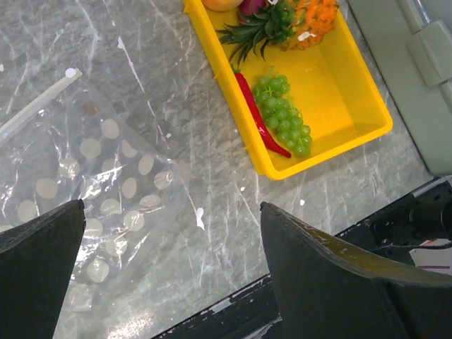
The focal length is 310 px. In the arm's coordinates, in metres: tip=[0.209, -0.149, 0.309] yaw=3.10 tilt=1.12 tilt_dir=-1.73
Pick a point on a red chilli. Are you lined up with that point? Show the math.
Red chilli: pixel (258, 119)
Where the gripper would land if lowered vertically: (128, 227)
Gap right in the image ≈ 0.187 m
Gap up in the image ≈ 0.168 m
Image right, in the arm's axes = (cos(yaw), sin(yaw)) = (cos(3.10), sin(3.10)) = (-0.999, 0.042)
Image up, in the arm's axes = (-sin(yaw), cos(yaw)) = (-0.042, -0.999)
Move = gap right × image right + gap up × image up = 0.187 × (-0.999, 0.042) + 0.168 × (-0.042, -0.999) = (-0.194, -0.160) m
Goal = tip + move = (0.209, -0.149) + (-0.194, -0.160) = (0.015, -0.309) m
Length of the move = √((-0.194)² + (-0.160)²) = 0.251 m
Lined up (within 0.02 m)? 0.251 ≥ 0.02, so no
